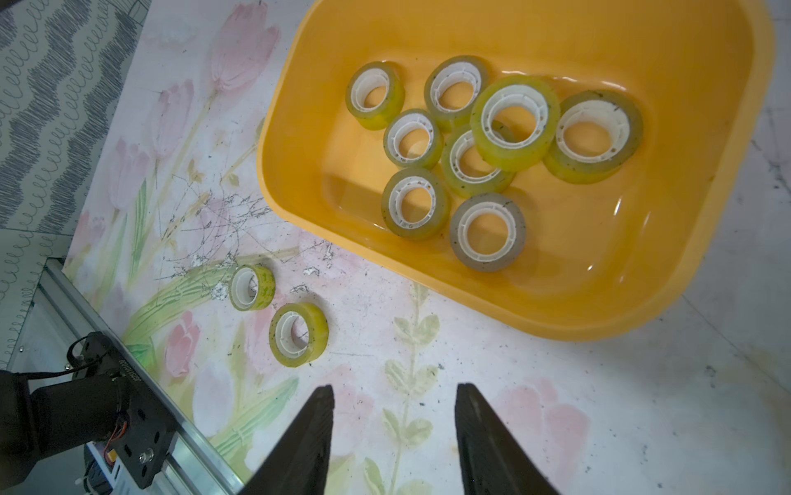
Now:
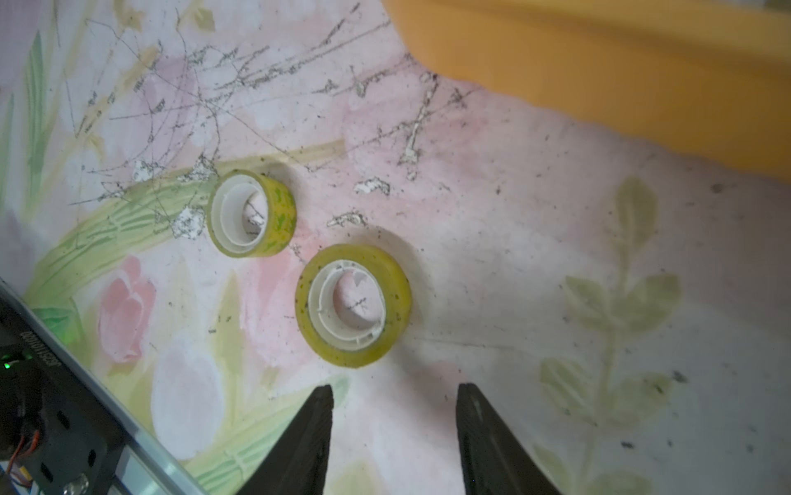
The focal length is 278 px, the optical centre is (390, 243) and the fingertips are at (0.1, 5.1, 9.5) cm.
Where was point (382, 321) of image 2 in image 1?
[308, 343]
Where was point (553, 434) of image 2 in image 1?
[391, 401]
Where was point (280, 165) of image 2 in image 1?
[268, 259]
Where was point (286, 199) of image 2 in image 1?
[269, 278]
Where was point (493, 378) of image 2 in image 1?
[365, 372]
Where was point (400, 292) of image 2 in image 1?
[316, 327]
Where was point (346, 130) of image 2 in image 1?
[300, 241]
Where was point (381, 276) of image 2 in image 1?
[307, 320]
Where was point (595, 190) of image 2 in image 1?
[404, 274]
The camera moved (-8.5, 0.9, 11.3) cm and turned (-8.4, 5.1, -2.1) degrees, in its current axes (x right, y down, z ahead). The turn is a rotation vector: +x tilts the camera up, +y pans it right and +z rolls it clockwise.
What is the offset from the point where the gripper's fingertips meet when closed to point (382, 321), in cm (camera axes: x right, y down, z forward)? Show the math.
Same point in image 1: (308, 343)
Lens distortion: small
Corrected for the turn = (308, 343) rotated by (8.4, -5.1, 2.1) degrees = (281, 298)
Disparity in x = 281 - 382 = -101 px
Pixels from centre = 281 - 390 = -109 px
Depth = (focal length * move right - pixels from centre * move ahead) / disparity = (278 * (-8.5) - (-109) * 11.3) / (-101) = (-2363 - (-1231.7)) / (-101) = -1131.3 / (-101) = 11.2 cm
Right of the camera ≈ -0.4 cm
Down from the camera ≈ 3.0 cm
Offset = (right, down, depth) - fingertips = (-0.4, 3.0, 11.2) - (0.1, 5.1, 9.5) = (-0.5, -2.1, 1.7) cm
Between the fingers? no
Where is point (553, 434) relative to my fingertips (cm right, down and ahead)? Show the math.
Same point in image 1: (391, 401)
Lens distortion: small
Corrected for the turn = (391, 401) rotated by (8.4, -5.1, 2.1) degrees = (362, 351)
Disparity in x = 362 - 553 = -191 px
Pixels from centre = 362 - 390 = -28 px
Depth = (focal length * move right - pixels from centre * move ahead) / disparity = (278 * (-8.5) - (-28) * 11.3) / (-191) = (-2363 - (-316.4)) / (-191) = -2046.6 / (-191) = 10.7 cm
Right of the camera ≈ 6.3 cm
Down from the camera ≈ 6.9 cm
Offset = (right, down, depth) - fingertips = (6.3, 6.9, 10.7) - (0.1, 5.1, 9.5) = (6.2, 1.8, 1.2) cm
Between the fingers? no
